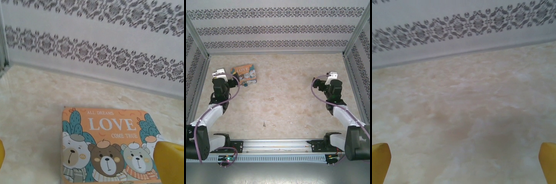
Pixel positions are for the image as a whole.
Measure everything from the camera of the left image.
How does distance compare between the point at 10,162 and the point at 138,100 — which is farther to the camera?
the point at 138,100

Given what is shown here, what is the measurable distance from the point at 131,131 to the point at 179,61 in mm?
326

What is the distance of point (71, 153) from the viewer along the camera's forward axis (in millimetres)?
213

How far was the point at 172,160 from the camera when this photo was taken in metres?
0.081

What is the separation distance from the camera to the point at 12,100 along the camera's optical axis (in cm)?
35.7

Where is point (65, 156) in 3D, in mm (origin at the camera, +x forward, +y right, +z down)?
(207, -38, 90)

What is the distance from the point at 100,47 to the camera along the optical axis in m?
0.464

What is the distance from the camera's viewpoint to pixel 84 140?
234 millimetres

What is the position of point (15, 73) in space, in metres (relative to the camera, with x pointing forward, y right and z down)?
(0.437, -0.232, -0.055)

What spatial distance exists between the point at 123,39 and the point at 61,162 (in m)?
0.371

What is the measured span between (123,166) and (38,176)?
0.143 metres

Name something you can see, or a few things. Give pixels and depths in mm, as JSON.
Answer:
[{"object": "tin box", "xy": [107, 149], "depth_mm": 231}]

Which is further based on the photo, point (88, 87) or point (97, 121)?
point (88, 87)

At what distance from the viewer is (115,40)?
17.68 inches

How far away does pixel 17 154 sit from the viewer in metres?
0.263

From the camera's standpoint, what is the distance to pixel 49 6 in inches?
15.80

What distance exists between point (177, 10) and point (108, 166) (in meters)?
0.404

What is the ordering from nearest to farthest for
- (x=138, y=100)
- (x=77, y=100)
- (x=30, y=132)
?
(x=30, y=132) → (x=77, y=100) → (x=138, y=100)
